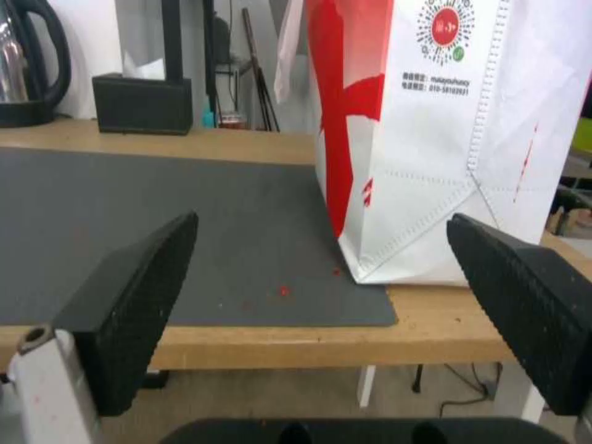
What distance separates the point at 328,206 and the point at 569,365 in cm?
29.3

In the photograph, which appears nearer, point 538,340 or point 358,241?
point 538,340

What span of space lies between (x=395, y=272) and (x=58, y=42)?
0.854 meters

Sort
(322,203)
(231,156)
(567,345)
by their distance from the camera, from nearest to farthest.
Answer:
(567,345) < (322,203) < (231,156)

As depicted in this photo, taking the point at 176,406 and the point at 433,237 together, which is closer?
the point at 433,237

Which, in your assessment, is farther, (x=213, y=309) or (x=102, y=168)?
(x=102, y=168)

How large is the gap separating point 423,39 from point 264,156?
465 mm

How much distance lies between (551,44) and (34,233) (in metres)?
0.536

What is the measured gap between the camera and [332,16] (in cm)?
30.3

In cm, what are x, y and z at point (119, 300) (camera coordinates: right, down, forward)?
(-4.4, 1.4, 7.3)

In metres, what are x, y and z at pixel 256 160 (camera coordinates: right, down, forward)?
(-0.088, -0.100, 0.647)

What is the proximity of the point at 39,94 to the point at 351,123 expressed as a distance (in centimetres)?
80.5

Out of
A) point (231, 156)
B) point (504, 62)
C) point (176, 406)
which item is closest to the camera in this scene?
point (504, 62)

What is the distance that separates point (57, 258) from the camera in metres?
0.311

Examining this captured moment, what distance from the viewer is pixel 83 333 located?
6.5 centimetres

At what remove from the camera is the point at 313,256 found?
0.363 m

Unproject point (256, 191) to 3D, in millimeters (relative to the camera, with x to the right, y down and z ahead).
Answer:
(-69, -39, 507)

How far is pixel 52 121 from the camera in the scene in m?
0.758

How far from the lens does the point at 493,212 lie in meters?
0.290

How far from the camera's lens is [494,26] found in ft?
0.801

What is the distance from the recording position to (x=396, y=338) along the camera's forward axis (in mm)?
269

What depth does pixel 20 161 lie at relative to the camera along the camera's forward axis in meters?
0.506

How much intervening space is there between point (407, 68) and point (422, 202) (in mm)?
95
